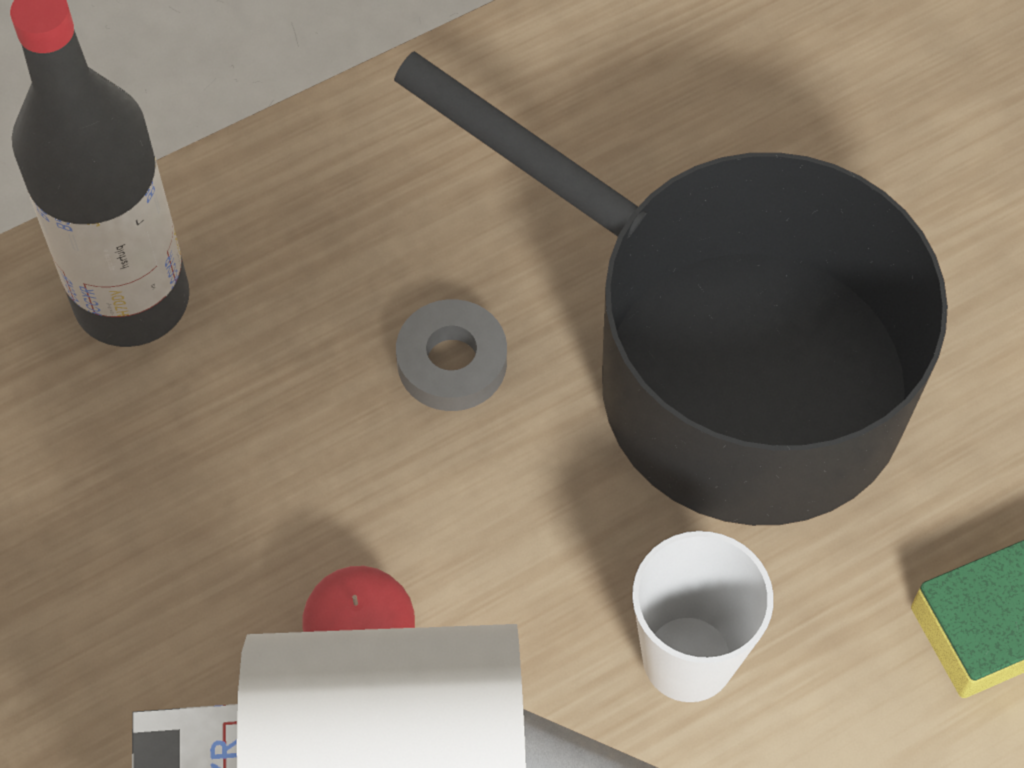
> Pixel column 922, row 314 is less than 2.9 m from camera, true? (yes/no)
yes
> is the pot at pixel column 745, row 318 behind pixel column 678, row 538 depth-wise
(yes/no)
yes
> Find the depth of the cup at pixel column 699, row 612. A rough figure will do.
1.2 m
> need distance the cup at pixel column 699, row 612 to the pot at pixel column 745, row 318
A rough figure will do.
0.2 m
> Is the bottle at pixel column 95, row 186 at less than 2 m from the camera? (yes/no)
yes
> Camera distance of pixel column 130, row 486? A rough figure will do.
1.3 m
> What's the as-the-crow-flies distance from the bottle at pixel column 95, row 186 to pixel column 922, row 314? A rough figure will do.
0.5 m
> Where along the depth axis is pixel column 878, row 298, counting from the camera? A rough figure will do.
1.3 m
